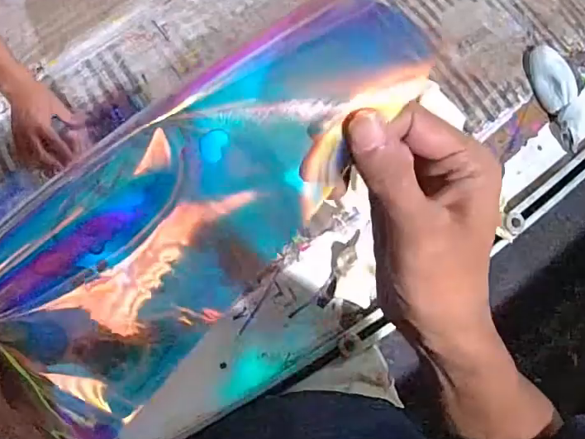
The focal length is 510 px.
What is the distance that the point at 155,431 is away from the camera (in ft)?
2.114

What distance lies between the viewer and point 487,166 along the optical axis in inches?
8.96

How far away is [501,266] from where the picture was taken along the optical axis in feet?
4.650

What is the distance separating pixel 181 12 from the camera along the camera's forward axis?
31.89 inches

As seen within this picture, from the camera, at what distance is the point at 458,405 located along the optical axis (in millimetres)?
291

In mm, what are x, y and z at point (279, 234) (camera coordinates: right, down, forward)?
(-6, 7, 244)

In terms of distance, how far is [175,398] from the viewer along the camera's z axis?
2.212 feet

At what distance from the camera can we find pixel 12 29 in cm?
81.7

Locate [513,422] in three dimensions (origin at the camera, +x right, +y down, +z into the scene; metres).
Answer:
(0.153, 0.129, 0.296)

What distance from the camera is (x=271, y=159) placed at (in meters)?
0.229

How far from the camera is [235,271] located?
0.804 feet
